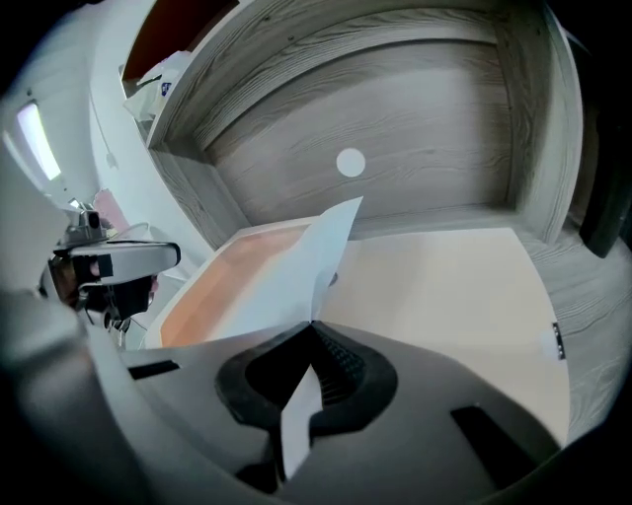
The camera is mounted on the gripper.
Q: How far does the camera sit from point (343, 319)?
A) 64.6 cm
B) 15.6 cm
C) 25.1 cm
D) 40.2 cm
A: B
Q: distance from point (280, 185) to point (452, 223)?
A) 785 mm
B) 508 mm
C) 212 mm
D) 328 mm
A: D
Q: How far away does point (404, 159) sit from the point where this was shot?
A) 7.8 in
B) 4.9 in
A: A
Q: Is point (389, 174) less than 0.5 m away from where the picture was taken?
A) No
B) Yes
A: B
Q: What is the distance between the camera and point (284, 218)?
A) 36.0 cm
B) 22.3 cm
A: A
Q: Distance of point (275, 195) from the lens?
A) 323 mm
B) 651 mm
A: A
